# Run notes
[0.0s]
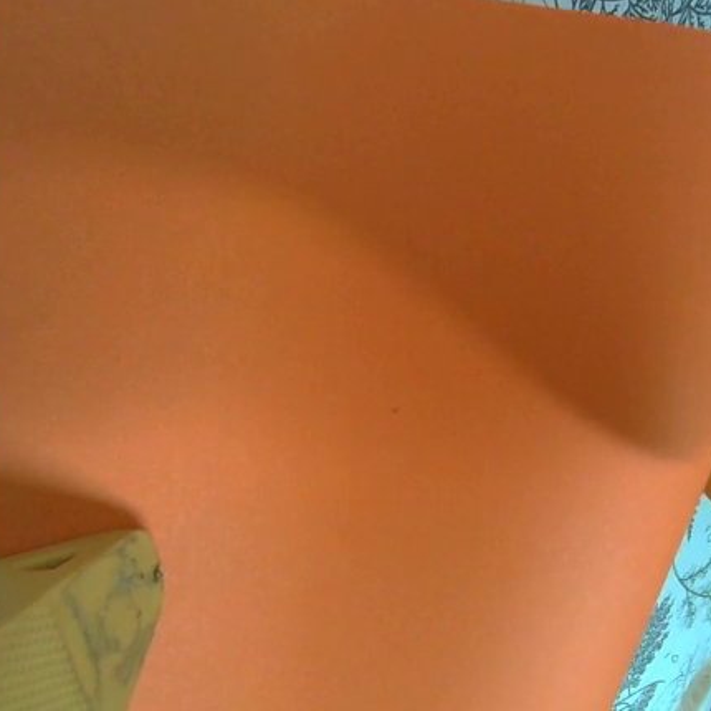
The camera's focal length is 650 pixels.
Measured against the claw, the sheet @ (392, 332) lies left.
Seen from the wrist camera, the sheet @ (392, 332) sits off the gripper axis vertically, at 2.2 cm up.
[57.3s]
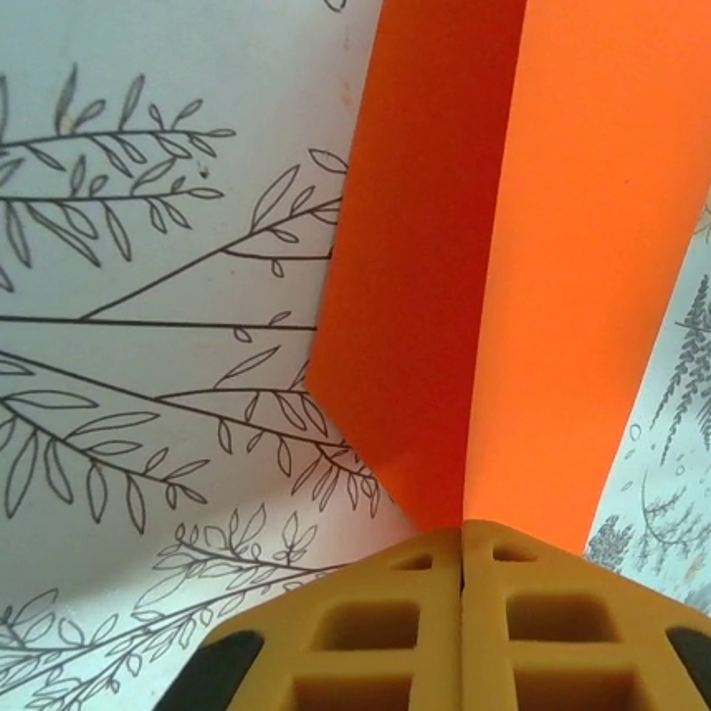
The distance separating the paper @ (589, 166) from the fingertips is 6.6 cm.
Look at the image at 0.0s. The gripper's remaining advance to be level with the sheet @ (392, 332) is 2.7 cm.
